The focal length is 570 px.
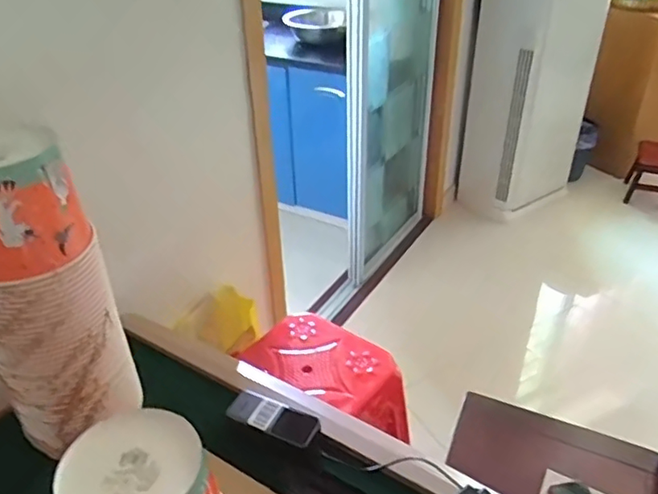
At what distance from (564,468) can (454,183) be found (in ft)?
5.979

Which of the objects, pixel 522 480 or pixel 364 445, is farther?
pixel 522 480

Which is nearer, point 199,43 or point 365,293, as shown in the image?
point 199,43

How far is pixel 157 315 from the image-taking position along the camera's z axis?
4.311 ft

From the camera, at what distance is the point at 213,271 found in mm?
1408

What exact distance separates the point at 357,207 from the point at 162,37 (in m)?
1.219

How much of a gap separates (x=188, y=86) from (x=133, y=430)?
0.849 m

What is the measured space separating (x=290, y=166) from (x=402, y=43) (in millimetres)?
802

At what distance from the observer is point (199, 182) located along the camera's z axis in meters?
1.337

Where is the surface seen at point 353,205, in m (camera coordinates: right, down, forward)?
(0.095, -0.163, 2.238)

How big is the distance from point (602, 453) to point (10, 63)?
4.216 feet

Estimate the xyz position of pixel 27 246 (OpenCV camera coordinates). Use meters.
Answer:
(-0.336, -0.001, 0.629)

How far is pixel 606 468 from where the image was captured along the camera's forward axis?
1.174m

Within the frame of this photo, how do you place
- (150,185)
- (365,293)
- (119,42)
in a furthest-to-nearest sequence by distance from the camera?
(365,293), (150,185), (119,42)

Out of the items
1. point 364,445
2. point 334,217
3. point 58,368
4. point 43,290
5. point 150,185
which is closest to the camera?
point 43,290

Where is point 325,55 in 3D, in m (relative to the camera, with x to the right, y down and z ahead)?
(-0.017, -0.837, 2.492)

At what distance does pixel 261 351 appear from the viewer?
1184mm

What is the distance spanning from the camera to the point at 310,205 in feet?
9.010

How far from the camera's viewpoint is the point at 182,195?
1320 millimetres

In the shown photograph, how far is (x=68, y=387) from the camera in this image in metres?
0.738

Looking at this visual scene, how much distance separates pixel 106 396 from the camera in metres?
0.771

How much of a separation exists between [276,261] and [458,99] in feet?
5.236

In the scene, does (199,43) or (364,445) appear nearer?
(364,445)
